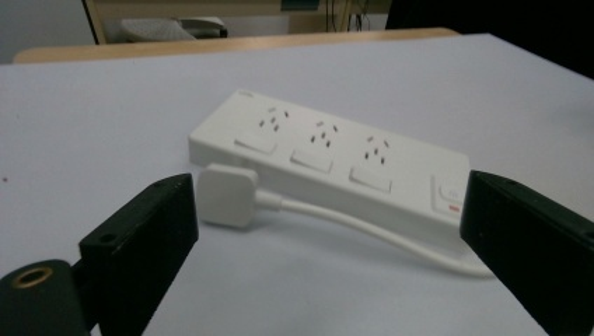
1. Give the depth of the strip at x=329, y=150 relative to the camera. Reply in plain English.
0.235 metres from the camera.
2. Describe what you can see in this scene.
A white electrical device lies on a pale tabletop with its cord stretched out in front of it. Black gripper fingers reach in from the left and right edges, and some blurry items are visible in the background.
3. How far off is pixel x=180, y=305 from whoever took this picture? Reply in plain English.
Its depth is about 0.159 metres.
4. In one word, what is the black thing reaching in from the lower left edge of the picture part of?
Gripper
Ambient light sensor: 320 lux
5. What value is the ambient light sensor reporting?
The ambient light sensor is reporting 320 lux.
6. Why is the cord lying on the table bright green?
It's white, not green.
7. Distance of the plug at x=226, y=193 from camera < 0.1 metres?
no
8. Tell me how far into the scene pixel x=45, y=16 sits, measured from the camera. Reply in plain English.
I'd say 1.104 metres.
